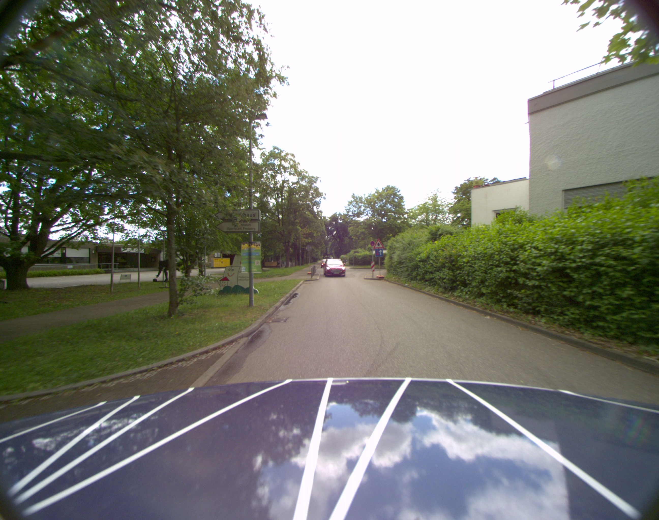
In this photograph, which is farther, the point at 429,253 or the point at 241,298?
the point at 429,253

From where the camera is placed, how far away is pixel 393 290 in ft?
38.3

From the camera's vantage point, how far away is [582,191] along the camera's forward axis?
9.18m

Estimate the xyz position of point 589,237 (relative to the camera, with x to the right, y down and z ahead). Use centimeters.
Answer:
(472, -46, 423)

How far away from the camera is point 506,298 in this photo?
5883 mm

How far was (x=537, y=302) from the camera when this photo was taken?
4930 millimetres

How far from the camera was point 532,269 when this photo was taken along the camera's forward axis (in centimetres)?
496

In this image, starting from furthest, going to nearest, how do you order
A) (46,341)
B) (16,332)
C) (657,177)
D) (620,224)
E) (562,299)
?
(657,177)
(16,332)
(46,341)
(562,299)
(620,224)

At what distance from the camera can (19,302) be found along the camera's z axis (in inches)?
415

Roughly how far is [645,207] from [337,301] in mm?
7829

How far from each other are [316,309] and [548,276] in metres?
5.95

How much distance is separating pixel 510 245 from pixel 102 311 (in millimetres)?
13467

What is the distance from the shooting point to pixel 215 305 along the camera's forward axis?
321 inches

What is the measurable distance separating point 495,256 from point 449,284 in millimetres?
2458

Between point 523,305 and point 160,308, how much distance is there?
35.4 ft

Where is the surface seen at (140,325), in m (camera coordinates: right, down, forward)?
(-4.72, 1.56, 5.75)

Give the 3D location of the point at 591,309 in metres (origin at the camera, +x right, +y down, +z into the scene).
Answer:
(4.39, 0.78, 3.90)

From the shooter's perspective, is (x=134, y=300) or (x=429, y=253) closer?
(x=429, y=253)

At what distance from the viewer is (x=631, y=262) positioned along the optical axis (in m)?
3.44

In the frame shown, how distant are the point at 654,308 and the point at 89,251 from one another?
4676cm

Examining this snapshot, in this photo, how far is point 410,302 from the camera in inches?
336

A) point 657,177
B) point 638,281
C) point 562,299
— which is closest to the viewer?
point 638,281

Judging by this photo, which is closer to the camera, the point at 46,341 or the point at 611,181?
the point at 46,341
